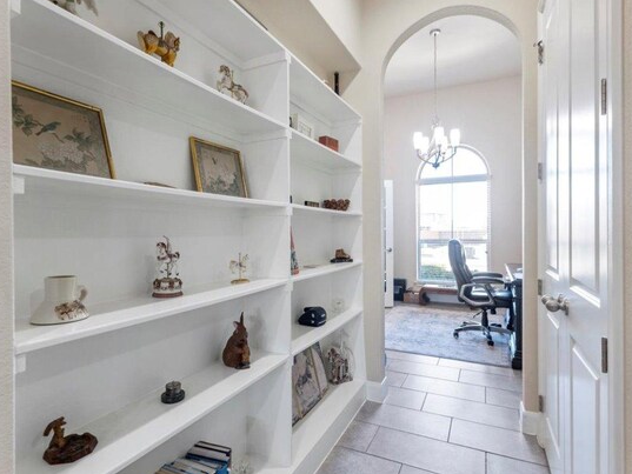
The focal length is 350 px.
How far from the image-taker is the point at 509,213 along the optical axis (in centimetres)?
540

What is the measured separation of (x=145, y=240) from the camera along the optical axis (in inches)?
49.1

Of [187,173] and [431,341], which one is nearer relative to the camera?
[187,173]

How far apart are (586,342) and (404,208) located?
4.96 meters

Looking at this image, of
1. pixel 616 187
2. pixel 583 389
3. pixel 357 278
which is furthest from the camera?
pixel 357 278

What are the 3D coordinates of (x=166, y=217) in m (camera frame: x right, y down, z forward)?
(-0.58, -0.08, 1.34)

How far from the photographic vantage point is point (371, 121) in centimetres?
271

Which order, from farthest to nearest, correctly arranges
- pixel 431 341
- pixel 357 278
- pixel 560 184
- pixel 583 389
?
1. pixel 431 341
2. pixel 357 278
3. pixel 560 184
4. pixel 583 389

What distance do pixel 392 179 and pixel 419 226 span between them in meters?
0.93

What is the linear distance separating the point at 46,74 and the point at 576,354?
6.48ft

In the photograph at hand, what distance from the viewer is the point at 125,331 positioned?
1176mm

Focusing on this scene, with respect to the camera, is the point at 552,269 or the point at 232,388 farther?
the point at 552,269

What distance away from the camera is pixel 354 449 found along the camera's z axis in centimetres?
211

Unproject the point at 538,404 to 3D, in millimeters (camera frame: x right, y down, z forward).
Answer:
(1403, 1056, 2272)

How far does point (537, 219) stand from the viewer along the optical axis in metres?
2.20

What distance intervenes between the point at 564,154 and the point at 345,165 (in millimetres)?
1380

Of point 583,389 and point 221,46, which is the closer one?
point 583,389

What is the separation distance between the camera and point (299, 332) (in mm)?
2096

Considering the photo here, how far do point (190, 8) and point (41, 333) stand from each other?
1.22 metres

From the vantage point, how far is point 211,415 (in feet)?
5.06

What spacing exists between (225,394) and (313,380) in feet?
3.75

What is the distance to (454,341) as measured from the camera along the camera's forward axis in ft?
13.2

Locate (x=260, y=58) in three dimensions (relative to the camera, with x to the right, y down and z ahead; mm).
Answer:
(-271, -870, 1684)
